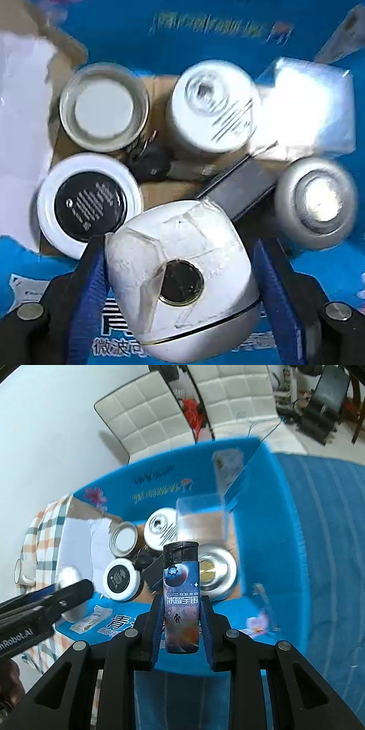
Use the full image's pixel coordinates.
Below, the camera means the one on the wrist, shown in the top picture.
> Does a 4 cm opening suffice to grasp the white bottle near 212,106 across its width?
No.
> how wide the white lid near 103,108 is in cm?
6.5 cm.
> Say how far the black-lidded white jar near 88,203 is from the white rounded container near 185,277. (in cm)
14.5 cm.
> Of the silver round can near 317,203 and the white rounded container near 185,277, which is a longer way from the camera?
The silver round can.
